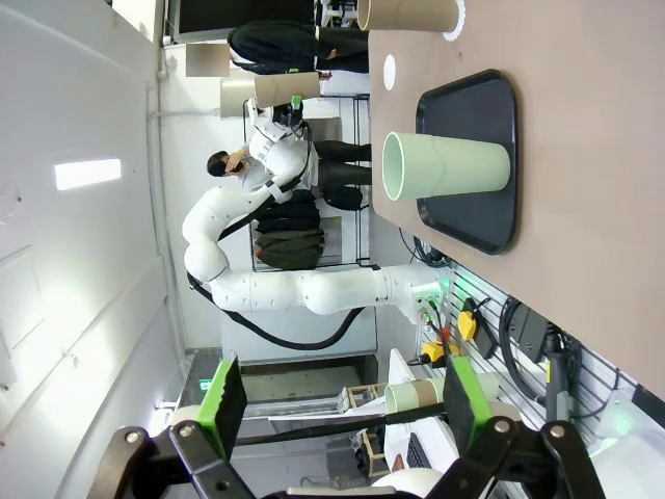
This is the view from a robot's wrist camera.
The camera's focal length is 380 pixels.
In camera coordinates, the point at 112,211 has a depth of 3.20 m.
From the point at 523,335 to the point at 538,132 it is 0.42 m.
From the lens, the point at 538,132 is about 0.39 m away.
